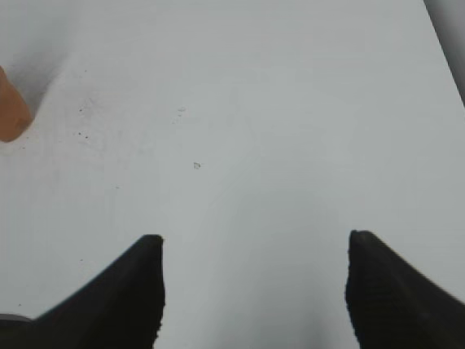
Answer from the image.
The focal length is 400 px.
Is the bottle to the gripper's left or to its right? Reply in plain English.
I'd say left.
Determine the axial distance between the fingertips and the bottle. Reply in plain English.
Looks like 31 cm.
